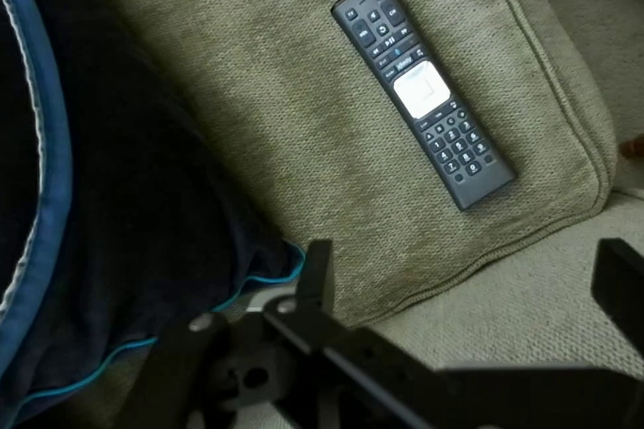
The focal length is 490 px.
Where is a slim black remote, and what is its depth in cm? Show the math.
Position in the image: (421, 91)
Opposite edges: (397, 106), (446, 75)
Span in the image = √((446 - 397)² + (106 - 75)²) = 58 px
Real span ≈ 4.3 cm
Distance = focal length × real span / span in the image = 490 × 4.3 / 58 = 36.3 cm
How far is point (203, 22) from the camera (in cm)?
41.1
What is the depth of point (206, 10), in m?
0.411
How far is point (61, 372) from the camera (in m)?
0.283
